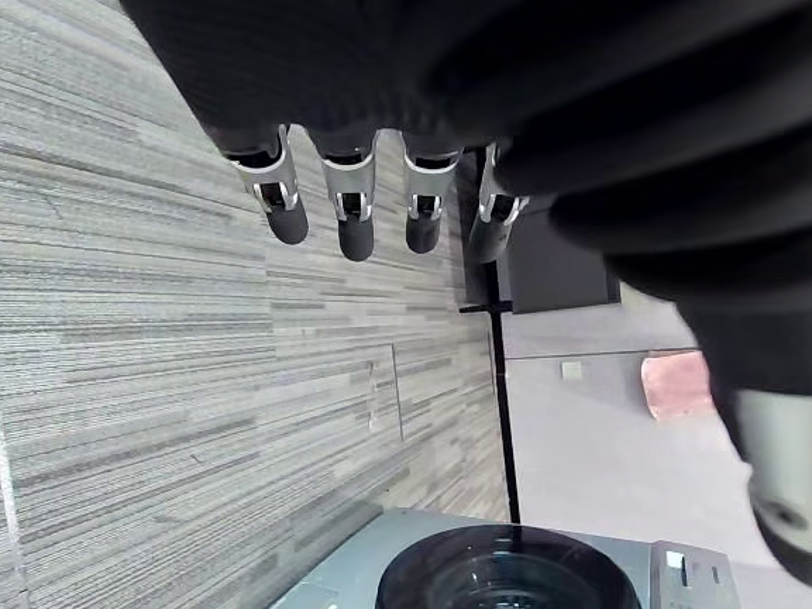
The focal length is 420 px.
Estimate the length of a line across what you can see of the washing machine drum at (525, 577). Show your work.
True size ≈ 42.6 cm
Edge pixels: (382, 577), (628, 577)
Size in pixels = 628 - 382 = 246 px
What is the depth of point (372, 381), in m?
1.204
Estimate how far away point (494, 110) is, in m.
0.065
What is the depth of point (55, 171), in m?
0.597
